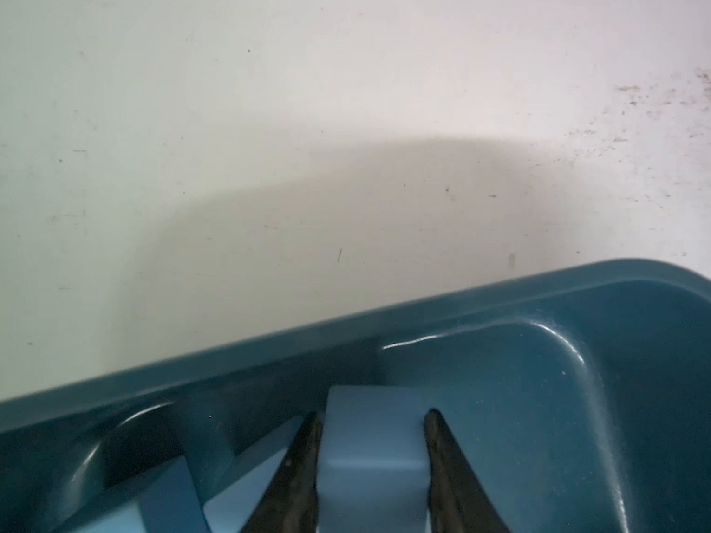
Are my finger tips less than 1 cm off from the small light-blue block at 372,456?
No.
